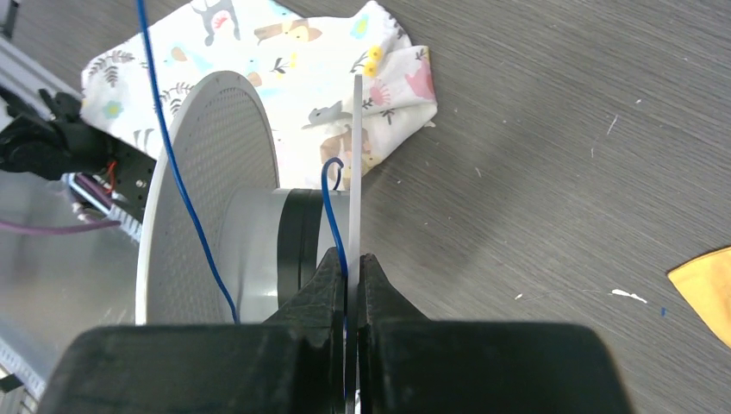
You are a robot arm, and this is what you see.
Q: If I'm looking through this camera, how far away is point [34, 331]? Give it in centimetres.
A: 61.3cm
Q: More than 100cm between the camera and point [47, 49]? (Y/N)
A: N
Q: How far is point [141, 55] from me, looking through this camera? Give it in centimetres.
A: 45.7cm
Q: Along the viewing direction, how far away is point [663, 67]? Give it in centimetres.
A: 29.4cm
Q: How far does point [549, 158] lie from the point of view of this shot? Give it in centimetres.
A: 33.0cm
